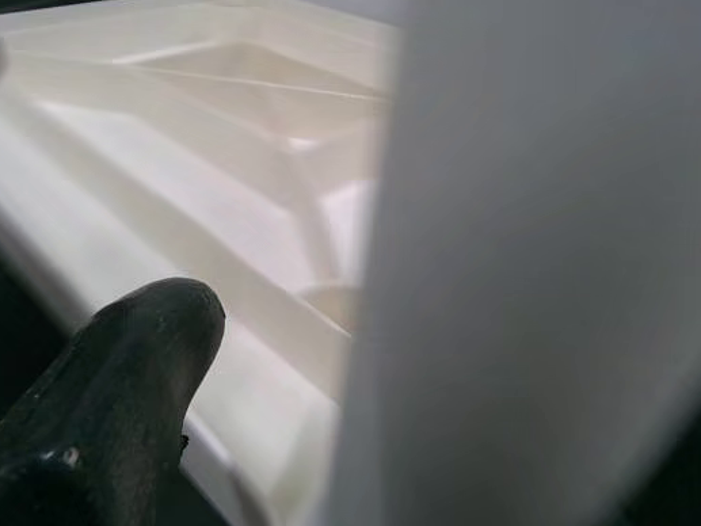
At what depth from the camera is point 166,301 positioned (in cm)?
8.4

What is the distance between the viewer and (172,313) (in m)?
0.083

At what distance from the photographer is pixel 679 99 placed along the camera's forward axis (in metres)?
0.059

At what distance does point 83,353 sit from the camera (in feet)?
0.203

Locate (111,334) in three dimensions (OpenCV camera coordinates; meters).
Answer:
(-0.029, 0.009, 0.065)

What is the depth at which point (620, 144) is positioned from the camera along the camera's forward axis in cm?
6.2

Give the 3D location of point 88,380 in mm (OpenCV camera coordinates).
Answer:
(-29, 13, 59)

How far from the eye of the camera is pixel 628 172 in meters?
0.061

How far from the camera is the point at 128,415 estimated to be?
0.063 metres

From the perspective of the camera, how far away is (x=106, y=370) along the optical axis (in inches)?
2.45

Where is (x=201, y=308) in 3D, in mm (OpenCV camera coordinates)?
(-24, 7, 86)

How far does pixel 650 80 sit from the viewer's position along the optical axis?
2.41 inches
